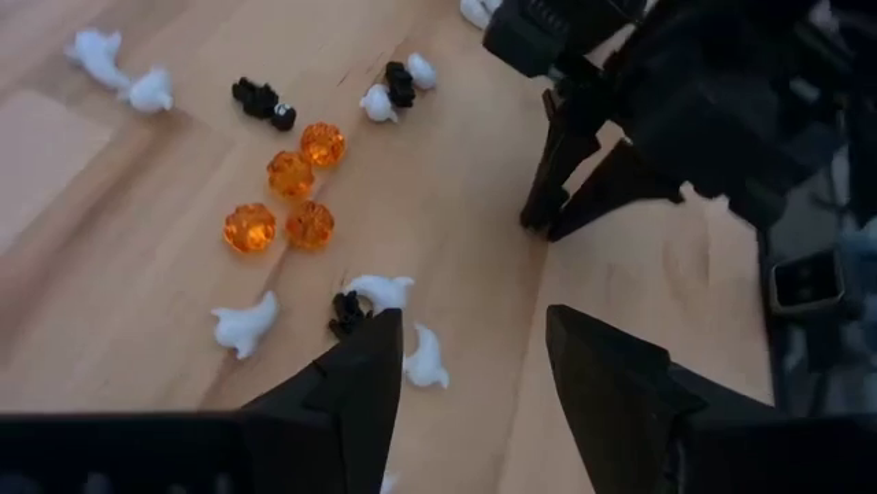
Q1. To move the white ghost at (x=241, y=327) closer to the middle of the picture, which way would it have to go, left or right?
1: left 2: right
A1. 2

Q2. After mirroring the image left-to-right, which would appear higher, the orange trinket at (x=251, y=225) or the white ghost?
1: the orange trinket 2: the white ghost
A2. 1

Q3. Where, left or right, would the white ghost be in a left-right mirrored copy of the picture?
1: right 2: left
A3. 1

